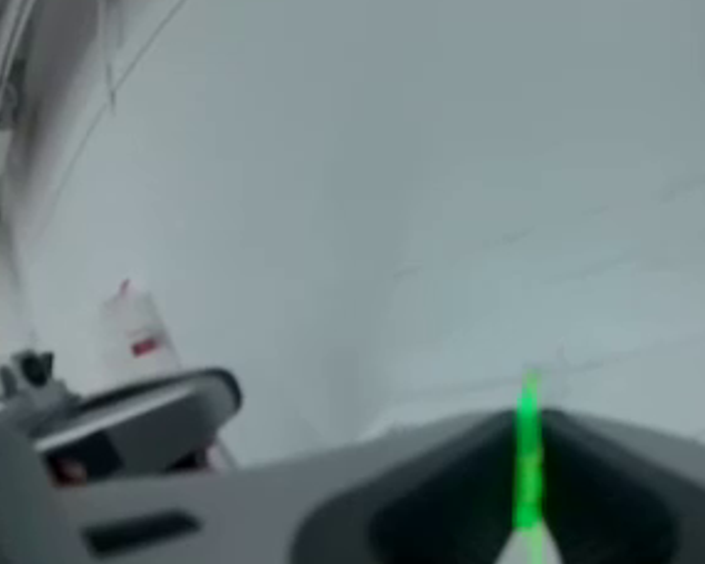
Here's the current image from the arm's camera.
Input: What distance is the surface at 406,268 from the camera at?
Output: Approximately 85.3 cm.
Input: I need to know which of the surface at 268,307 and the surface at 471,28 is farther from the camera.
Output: The surface at 268,307.
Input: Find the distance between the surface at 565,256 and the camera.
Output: Approximately 62.9 cm.
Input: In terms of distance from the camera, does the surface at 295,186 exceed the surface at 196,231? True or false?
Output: False.
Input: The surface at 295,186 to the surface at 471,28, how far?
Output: Approximately 57.3 cm.
